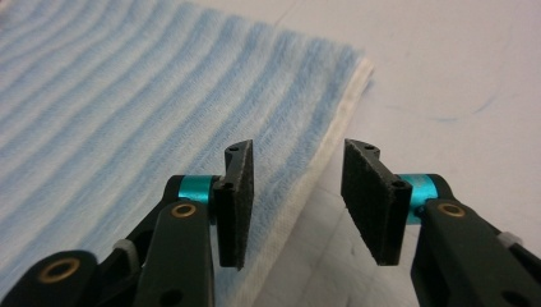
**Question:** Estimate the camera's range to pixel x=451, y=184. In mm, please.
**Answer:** Approx. 118 millimeters

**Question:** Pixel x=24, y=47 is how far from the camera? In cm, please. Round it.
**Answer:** Approx. 19 centimeters

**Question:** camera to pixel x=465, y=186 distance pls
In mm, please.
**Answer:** Approx. 117 millimeters

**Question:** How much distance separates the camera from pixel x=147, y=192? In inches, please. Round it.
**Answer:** Approx. 5 inches

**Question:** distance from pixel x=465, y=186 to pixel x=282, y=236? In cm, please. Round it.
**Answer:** Approx. 8 centimeters

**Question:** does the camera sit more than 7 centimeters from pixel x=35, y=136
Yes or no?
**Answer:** Yes

